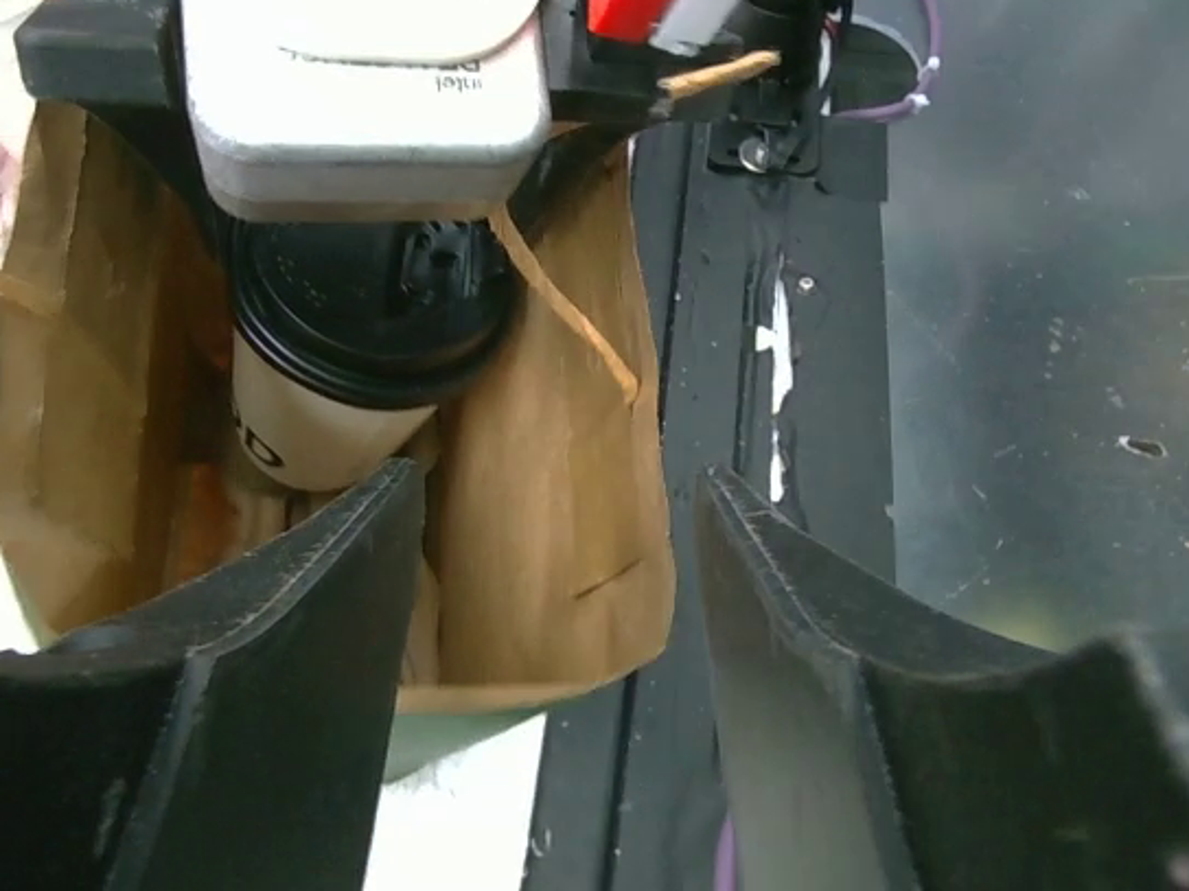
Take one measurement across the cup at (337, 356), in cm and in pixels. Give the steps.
Real size: about 7.4 cm
Endpoints: (236, 358), (492, 355)
Apparent size = sqrt((492 - 236)^2 + (358 - 355)^2) = 256 px
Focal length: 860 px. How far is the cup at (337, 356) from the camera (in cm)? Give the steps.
Distance = focal length * real size / apparent size = 860 * 7.4 / 256 = 24.9 cm
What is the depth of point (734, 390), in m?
0.474
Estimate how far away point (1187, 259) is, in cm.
51.4
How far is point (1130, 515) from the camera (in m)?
0.439
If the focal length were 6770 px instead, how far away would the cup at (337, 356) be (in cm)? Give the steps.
Distance = focal length * real size / apparent size = 6770 * 7.4 / 256 = 195.7 cm
